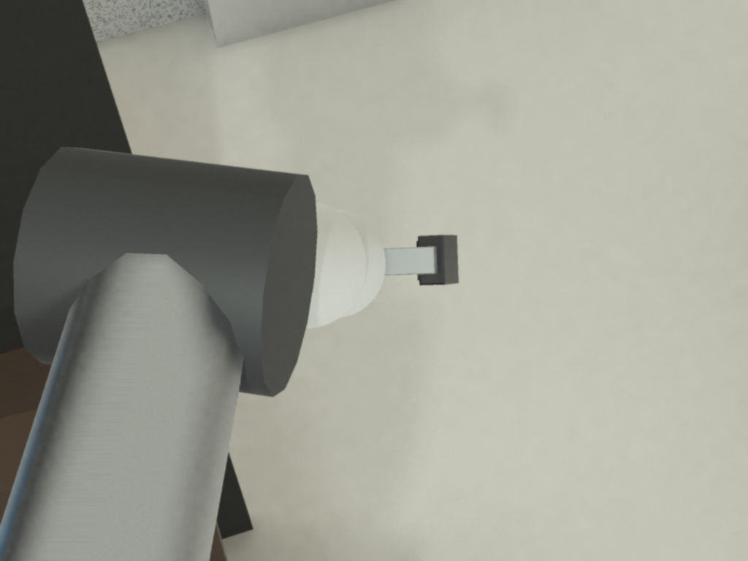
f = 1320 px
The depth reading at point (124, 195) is 51 cm.
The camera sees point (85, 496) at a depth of 41 cm.
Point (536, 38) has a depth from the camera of 222 cm.
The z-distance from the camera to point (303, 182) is 53 cm.
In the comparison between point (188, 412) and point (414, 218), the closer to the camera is point (188, 412).
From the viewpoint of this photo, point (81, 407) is 44 cm away.
